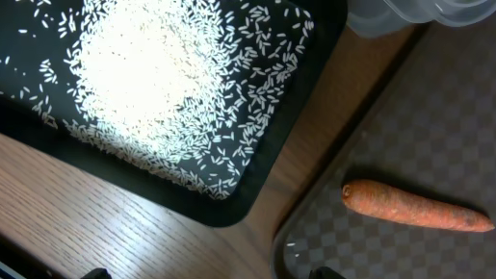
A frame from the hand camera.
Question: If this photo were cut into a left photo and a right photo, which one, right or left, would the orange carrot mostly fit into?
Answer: Right

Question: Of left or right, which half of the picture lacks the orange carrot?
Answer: Left

